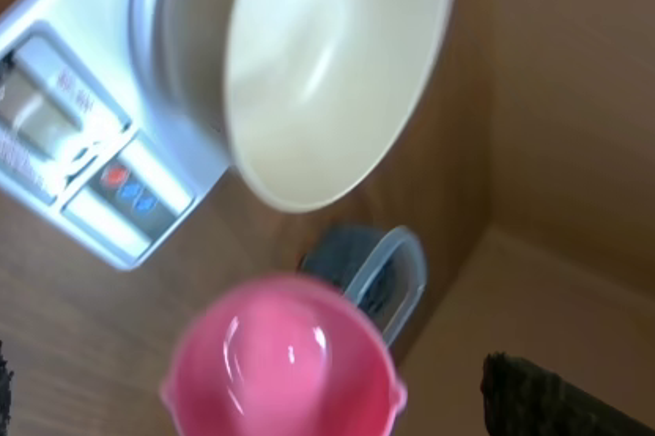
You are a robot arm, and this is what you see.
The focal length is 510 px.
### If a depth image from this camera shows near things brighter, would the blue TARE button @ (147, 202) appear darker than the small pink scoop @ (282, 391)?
yes

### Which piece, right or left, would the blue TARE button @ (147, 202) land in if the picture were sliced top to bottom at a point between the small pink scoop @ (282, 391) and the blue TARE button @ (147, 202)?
left

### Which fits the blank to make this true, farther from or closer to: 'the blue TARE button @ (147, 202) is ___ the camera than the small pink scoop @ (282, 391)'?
farther from

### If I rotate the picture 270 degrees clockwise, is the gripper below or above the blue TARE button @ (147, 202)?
above

